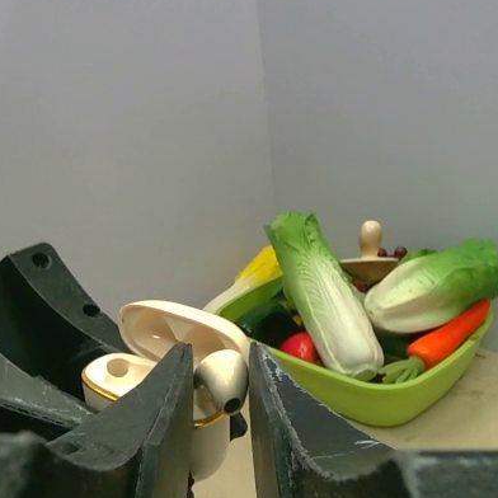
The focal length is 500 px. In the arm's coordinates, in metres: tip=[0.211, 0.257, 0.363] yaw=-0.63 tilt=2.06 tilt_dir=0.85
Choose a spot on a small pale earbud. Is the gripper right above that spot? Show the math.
Small pale earbud: pixel (221, 370)
Going straight down, the gripper lands at: (220, 354)
Offset right in the picture ≈ 0.001 m
Offset up in the picture ≈ -0.009 m
Picture right, in the arm's axes = (cos(yaw), sin(yaw)) = (cos(-0.63), sin(-0.63)) = (0.808, -0.589)
Picture up, in the arm's axes = (-sin(yaw), cos(yaw)) = (0.589, 0.808)
Move = offset right × picture right + offset up × picture up = 0.001 × (0.808, -0.589) + (-0.009) × (0.589, 0.808) = (-0.004, -0.008) m
Target = tip + move = (0.211, 0.257) + (-0.004, -0.008) = (0.207, 0.249) m
Distance to move = √((-0.004)² + (-0.008)²) = 0.009 m
Lined up (within 0.02 m)? 0.009 < 0.02, so yes
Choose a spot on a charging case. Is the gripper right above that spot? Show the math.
Charging case: pixel (154, 325)
Going straight down, the gripper lands at: (220, 354)
Offset right in the picture ≈ -0.023 m
Offset up in the picture ≈ 0.023 m
Picture right, in the arm's axes = (cos(yaw), sin(yaw)) = (cos(-0.63), sin(-0.63)) = (0.808, -0.589)
Picture up, in the arm's axes = (-sin(yaw), cos(yaw)) = (0.589, 0.808)
Move = offset right × picture right + offset up × picture up = -0.023 × (0.808, -0.589) + 0.023 × (0.589, 0.808) = (-0.005, 0.032) m
Target = tip + move = (0.211, 0.257) + (-0.005, 0.032) = (0.206, 0.289) m
Distance to move = √((-0.005)² + 0.032²) = 0.032 m
Lined up (within 0.02 m)? 0.032 ≥ 0.02, so no
